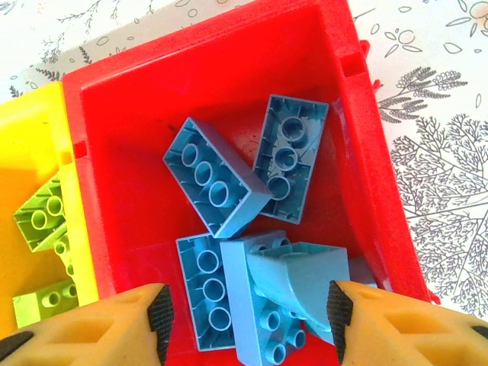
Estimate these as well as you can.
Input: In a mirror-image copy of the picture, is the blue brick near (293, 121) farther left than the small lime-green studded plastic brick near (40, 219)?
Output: yes
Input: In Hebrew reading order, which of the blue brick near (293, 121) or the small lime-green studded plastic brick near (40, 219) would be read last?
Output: the small lime-green studded plastic brick
